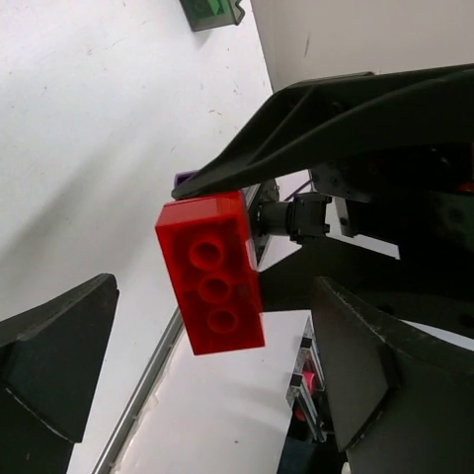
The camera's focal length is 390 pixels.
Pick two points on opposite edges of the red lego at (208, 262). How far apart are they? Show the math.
True size ≈ 6.7 cm
Edges: (197, 198), (225, 351)
Size in the image = √((225 - 197)² + (351 - 198)²) = 156 px
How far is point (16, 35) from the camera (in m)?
0.293
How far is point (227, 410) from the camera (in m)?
0.648
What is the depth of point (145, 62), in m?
0.426
